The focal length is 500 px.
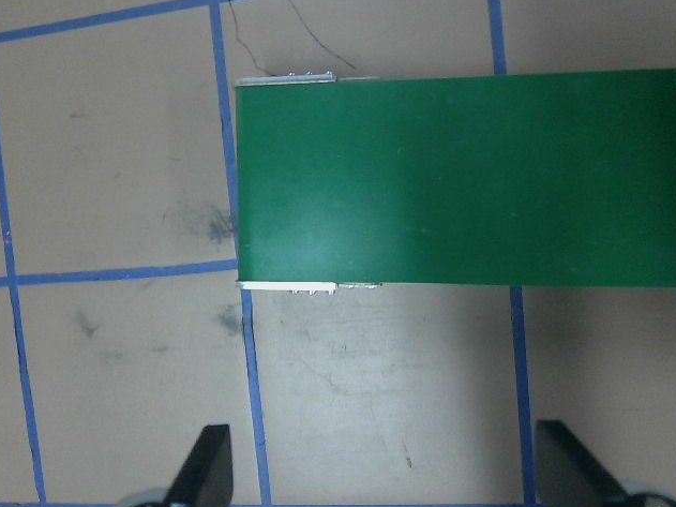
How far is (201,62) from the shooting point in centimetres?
45.4

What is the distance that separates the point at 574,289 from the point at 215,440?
36.6cm

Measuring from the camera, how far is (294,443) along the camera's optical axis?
46.4 cm

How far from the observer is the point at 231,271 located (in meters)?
0.462

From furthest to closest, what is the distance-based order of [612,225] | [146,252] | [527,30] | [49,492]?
[49,492] → [146,252] → [527,30] → [612,225]

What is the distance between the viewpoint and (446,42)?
16.53 inches

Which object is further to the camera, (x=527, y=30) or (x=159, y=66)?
(x=159, y=66)

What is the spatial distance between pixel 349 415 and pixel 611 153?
0.303 metres

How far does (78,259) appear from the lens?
19.12 inches

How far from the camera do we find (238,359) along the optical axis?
46.7 centimetres

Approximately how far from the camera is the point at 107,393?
490mm

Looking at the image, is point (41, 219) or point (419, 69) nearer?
point (419, 69)

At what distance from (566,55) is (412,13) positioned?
132 millimetres

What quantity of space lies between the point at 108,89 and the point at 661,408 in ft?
1.865

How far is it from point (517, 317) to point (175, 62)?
384mm

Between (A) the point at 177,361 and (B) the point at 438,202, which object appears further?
(A) the point at 177,361

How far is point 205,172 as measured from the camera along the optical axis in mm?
460

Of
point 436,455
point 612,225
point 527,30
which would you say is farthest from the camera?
point 436,455

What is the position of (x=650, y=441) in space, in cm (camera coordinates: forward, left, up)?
(41.5, -26.4, -15.9)

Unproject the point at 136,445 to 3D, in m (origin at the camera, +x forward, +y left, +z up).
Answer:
(0.489, 0.198, -0.189)

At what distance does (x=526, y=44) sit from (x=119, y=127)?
1.222ft

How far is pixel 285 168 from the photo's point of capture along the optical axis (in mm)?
377

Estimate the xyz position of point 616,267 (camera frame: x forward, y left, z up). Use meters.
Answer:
(0.343, -0.194, -0.010)
